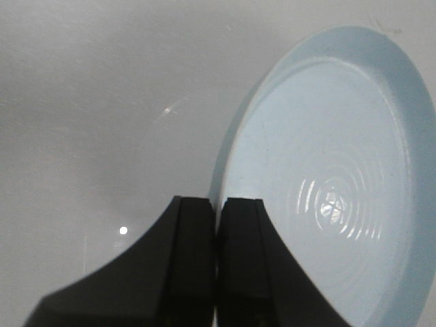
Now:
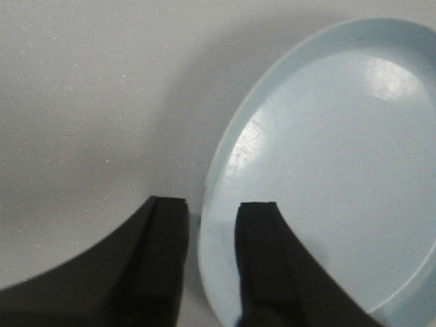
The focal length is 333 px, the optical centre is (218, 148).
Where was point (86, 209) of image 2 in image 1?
hidden
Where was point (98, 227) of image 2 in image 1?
hidden
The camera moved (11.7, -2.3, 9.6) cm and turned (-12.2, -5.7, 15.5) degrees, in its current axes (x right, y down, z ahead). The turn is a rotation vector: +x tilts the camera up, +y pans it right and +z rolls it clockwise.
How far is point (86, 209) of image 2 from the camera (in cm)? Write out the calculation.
Match in image 1: hidden, so can't triangulate
Estimated depth ≈ 15.6 cm
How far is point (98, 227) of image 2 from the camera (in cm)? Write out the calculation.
Match in image 1: hidden, so can't triangulate
Estimated depth ≈ 15.8 cm
